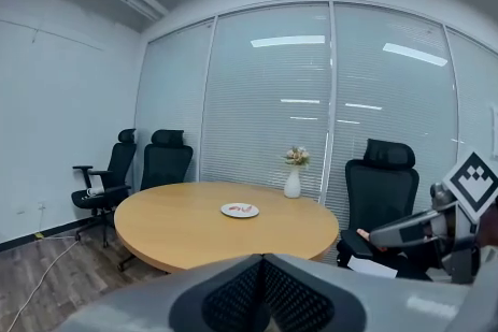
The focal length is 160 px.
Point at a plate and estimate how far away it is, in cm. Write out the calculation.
Position in the image: (240, 210)
Opposite edges: (221, 211), (258, 211)
Span in pixels = 258 − 221 = 37 px
Physical span ≈ 15.2 cm
Distance from the camera = focal length × physical span / span in pixels = 160 × 15.2 / 37 = 65.7 cm
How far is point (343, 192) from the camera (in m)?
1.07
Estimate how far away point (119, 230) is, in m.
0.37
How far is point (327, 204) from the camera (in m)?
1.11
